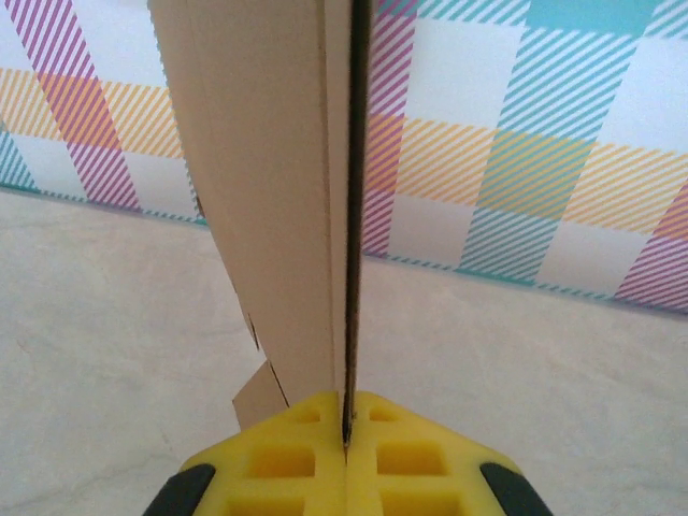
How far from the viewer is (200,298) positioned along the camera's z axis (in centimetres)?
45.2

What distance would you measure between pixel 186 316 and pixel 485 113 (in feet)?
1.160

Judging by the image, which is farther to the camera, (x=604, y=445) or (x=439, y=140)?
(x=439, y=140)

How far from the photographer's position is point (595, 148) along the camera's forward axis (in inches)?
15.17

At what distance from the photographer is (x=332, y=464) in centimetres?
6.4

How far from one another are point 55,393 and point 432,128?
1.380ft

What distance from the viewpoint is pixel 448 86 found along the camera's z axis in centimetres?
38.4

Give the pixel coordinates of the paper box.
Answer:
(269, 194)

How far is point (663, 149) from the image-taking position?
14.61 inches

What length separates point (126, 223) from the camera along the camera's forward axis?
0.548 metres

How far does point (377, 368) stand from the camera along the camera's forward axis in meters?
0.390

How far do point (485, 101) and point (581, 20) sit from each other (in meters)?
0.090

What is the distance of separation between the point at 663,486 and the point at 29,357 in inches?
21.50

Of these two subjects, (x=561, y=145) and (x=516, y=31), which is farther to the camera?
(x=561, y=145)

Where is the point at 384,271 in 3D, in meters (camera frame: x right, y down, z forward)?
(0.052, 0.014, 0.489)

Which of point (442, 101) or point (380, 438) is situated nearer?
point (380, 438)

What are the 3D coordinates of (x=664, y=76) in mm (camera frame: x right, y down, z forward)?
(262, -147, 337)

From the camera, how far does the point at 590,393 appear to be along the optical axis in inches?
14.76
